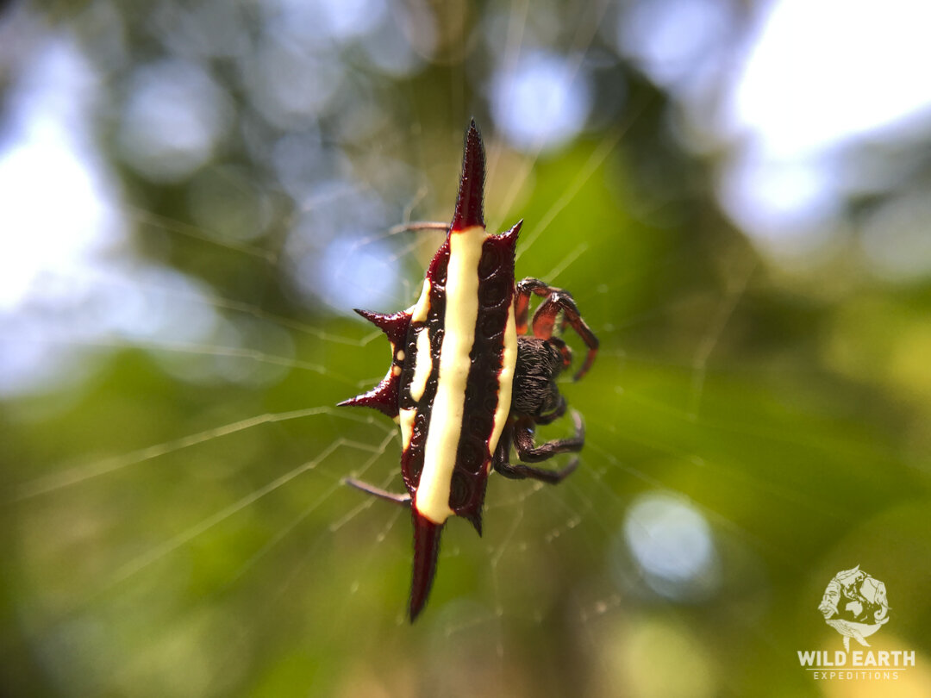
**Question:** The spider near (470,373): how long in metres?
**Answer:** About 0.014 meters, I think.

